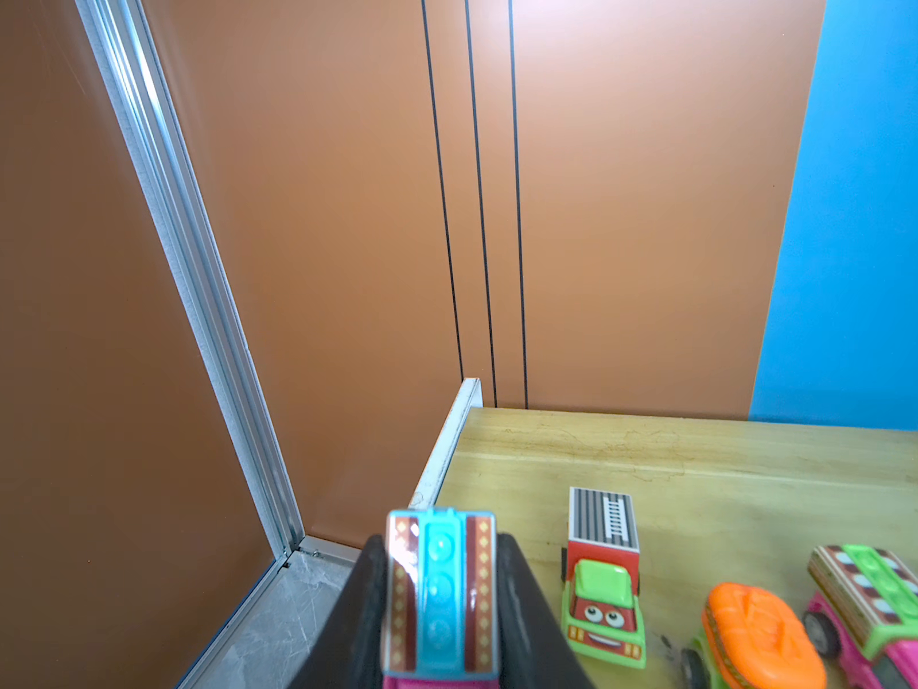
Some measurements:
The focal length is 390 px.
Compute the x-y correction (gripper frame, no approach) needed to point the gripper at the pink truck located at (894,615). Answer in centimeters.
right by 14.2; down by 4.0
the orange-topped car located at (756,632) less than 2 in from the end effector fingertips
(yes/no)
No.
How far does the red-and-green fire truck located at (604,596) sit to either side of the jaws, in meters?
right by 0.062
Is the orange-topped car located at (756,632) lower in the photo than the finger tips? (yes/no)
Yes.
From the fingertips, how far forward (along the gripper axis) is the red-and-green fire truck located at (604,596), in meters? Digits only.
0.024
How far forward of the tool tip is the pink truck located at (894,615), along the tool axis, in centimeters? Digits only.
0.7
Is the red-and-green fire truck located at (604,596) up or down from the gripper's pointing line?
down
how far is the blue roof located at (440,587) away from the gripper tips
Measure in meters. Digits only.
0.016
